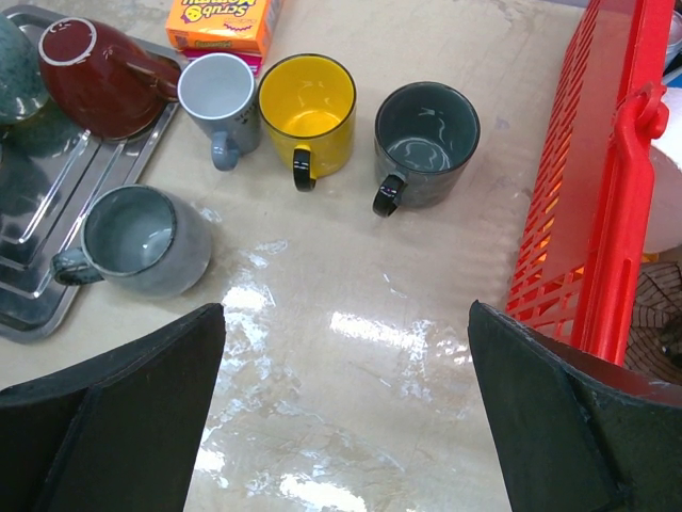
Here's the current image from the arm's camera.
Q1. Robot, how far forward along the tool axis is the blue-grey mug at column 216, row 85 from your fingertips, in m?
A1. 0.285 m

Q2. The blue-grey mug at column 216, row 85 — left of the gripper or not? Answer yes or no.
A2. Yes

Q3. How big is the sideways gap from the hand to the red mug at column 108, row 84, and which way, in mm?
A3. 235 mm to the left

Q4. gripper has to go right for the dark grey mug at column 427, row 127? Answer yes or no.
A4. Yes

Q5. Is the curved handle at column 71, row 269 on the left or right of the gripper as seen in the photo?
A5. Left

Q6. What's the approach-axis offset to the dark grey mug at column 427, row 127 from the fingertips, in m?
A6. 0.286 m

